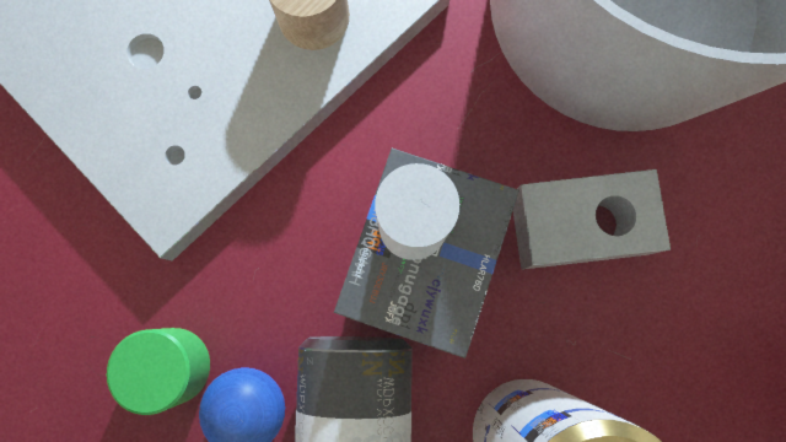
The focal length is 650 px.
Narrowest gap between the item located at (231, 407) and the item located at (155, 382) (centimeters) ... 0.6 centimeters
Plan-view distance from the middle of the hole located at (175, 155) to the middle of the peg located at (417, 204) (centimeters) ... 12.6 centimeters
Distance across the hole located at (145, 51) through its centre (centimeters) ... 1.9 centimeters
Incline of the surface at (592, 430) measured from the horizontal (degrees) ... 44°
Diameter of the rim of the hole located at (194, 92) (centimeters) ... 0.7 centimeters
